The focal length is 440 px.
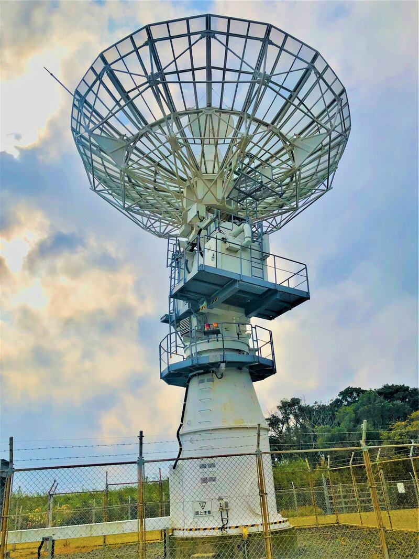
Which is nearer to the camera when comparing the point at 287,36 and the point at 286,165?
the point at 287,36

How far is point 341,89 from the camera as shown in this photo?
15891mm

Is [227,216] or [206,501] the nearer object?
[206,501]

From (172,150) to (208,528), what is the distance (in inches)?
483

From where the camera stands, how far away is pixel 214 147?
56.2ft

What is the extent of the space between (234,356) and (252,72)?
30.8 ft

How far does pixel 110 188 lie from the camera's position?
18.8 m

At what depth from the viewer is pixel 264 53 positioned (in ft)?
45.7

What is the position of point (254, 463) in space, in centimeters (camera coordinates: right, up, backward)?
(148, -609, -1467)

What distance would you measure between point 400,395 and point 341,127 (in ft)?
123

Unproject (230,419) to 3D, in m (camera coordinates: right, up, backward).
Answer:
(0.70, -4.73, -14.95)

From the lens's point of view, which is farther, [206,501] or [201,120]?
[201,120]

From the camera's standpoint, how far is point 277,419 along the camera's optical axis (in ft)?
158

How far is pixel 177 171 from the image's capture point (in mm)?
16016

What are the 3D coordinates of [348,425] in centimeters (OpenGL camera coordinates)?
(1285, -1347, -4088)

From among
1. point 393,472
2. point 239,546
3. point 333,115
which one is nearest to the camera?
point 239,546

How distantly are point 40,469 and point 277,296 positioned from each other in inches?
389

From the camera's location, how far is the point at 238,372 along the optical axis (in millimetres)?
16156

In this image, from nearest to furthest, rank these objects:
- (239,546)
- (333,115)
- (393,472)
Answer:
1. (239,546)
2. (333,115)
3. (393,472)

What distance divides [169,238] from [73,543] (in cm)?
1254

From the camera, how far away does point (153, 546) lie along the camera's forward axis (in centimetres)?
1666

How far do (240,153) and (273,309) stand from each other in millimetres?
5905

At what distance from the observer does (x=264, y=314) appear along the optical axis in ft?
57.3
